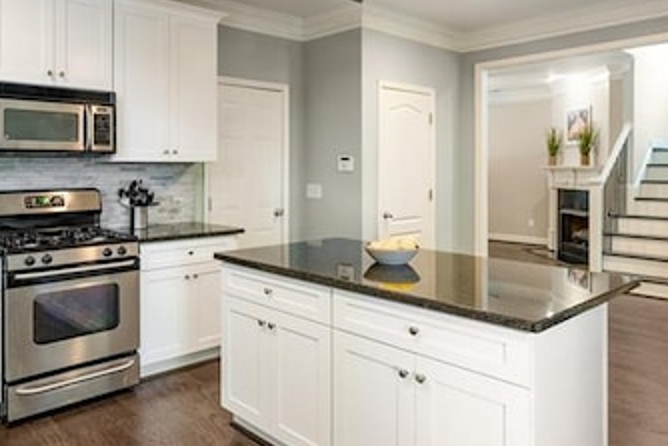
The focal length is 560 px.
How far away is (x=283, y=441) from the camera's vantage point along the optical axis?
2658 millimetres

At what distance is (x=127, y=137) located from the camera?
347cm

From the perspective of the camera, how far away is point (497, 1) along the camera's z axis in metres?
4.55

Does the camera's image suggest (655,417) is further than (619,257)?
No

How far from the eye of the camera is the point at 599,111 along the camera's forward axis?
8302mm

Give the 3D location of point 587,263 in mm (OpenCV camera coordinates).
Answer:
(3145, 443, 7910)

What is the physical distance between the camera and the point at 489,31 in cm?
545

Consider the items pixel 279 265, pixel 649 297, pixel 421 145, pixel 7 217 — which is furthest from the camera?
pixel 649 297

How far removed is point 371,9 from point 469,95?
5.24ft

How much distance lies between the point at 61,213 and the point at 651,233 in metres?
6.25

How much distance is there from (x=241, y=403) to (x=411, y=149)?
118 inches

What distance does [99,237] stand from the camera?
10.5ft

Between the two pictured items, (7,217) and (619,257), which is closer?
(7,217)

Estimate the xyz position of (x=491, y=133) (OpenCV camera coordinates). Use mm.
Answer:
(2528, -1551, 9741)

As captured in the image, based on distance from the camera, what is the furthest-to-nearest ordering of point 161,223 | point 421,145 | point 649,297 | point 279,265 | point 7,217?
point 649,297, point 421,145, point 161,223, point 7,217, point 279,265

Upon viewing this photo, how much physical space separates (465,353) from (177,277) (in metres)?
2.17

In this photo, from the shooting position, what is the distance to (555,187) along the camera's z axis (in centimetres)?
855

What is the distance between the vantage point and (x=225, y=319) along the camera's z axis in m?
2.87

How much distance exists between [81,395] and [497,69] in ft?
14.9

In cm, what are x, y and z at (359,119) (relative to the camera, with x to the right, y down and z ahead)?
(18, -87, 464)

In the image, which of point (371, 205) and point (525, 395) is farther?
point (371, 205)

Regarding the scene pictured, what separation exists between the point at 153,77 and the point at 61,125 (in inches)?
29.2

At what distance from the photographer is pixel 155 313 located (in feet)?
11.5
